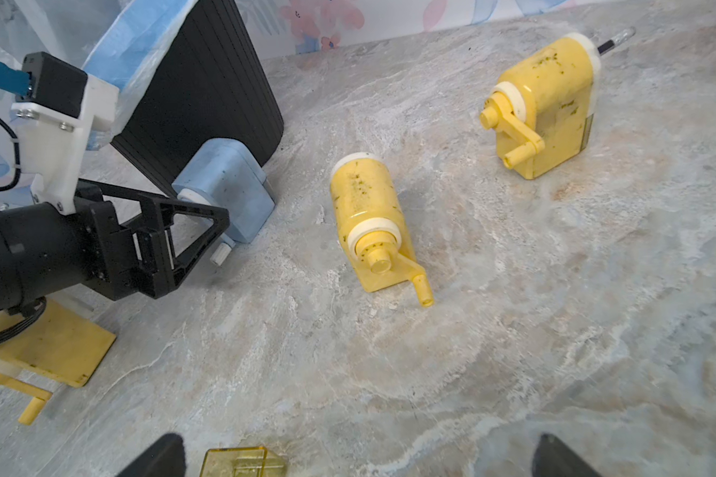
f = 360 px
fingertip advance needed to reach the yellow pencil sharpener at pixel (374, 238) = 14.2 cm.
